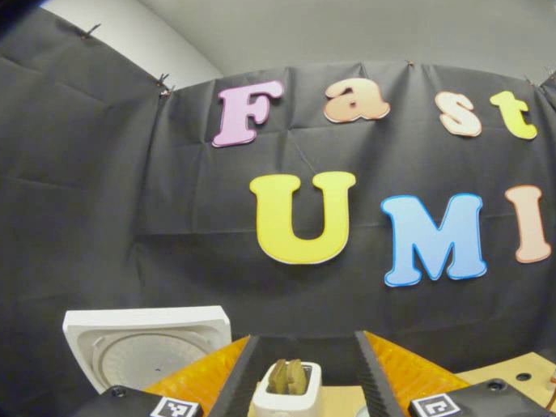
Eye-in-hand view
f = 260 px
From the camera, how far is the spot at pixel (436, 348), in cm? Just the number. 60.2
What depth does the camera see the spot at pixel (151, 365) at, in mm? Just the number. 290
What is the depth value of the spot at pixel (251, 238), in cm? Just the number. 87.4
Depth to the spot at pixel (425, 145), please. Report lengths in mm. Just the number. 791
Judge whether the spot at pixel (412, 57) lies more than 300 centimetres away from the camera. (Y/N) N
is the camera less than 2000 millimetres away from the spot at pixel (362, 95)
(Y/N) Y
